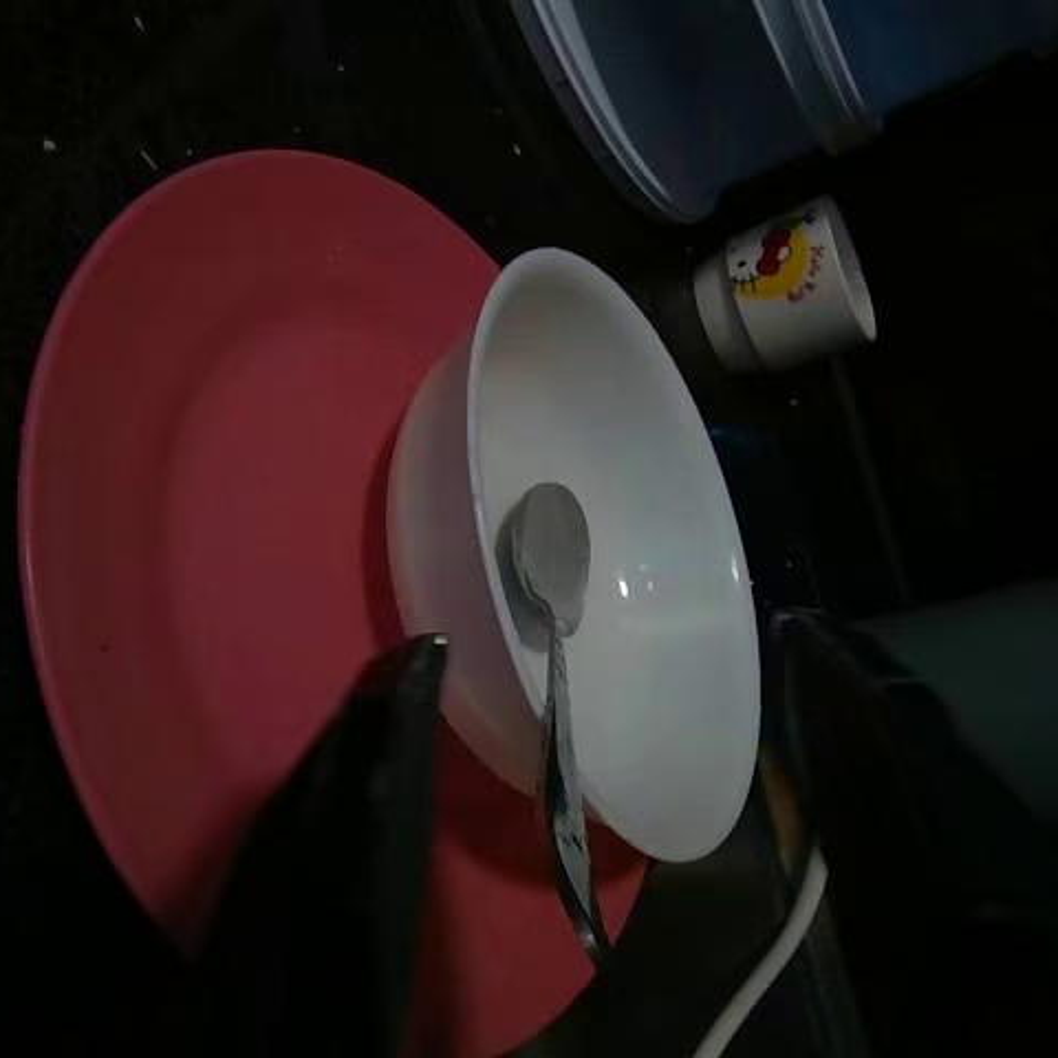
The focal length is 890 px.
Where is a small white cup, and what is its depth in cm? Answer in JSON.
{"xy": [785, 298], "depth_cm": 48.2}
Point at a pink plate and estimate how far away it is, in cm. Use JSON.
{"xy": [241, 342], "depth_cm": 18.5}
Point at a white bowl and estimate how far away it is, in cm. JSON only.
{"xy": [565, 391], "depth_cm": 25.9}
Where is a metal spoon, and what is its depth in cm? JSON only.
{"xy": [545, 549], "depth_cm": 24.3}
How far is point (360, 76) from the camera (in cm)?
26.7
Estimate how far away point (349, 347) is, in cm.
21.7
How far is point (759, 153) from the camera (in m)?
0.49
